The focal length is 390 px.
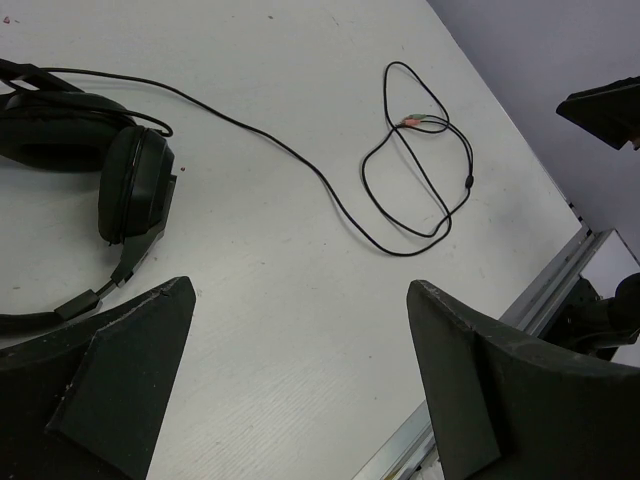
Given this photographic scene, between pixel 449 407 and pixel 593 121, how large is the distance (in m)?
0.463

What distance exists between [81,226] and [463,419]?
30.8 cm

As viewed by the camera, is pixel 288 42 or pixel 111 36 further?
pixel 288 42

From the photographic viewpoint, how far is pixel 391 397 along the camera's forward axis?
37.9 centimetres

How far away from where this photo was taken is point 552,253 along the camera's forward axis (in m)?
0.607

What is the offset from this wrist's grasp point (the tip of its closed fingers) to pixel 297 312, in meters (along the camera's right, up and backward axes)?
(-0.009, -0.047, -0.216)

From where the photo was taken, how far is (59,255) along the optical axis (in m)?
0.290

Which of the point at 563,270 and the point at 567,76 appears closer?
the point at 563,270

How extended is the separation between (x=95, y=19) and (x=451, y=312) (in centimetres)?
44.1

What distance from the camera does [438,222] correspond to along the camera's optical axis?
1.659 feet

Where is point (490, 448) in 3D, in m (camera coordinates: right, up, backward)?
(0.036, -0.041, -0.078)

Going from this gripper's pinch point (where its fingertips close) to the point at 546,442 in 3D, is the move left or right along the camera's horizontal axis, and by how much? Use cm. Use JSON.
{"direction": "right", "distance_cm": 4.2}

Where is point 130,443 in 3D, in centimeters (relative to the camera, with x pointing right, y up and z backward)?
(-4.8, -5.2, -10.2)

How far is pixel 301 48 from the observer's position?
1.665 feet

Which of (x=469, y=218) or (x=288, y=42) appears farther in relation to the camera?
(x=469, y=218)

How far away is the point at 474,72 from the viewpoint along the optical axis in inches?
27.96

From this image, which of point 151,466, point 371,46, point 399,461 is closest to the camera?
point 151,466

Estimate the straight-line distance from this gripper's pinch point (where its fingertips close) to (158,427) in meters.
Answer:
0.065

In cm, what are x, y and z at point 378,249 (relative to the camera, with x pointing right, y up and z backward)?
(7.4, -0.6, -44.1)

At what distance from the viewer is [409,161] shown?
0.525 m

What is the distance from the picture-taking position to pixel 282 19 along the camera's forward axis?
512 mm

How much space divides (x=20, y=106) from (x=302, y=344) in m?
0.278

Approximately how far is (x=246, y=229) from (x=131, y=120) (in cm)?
13.5

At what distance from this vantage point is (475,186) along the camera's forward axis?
575mm

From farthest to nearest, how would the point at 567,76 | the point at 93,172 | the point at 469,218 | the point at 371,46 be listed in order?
the point at 567,76 → the point at 371,46 → the point at 469,218 → the point at 93,172

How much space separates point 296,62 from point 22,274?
38.1 centimetres

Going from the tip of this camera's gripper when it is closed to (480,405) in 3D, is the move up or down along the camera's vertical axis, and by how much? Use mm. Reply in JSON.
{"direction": "down", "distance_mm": 18}
